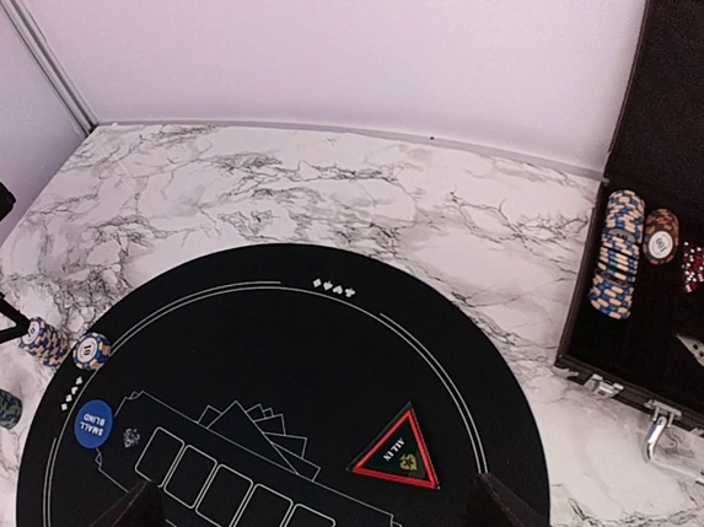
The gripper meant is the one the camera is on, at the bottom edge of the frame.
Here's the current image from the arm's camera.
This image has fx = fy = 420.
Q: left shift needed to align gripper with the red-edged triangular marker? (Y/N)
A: N
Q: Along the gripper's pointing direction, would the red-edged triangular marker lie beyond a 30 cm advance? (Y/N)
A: N
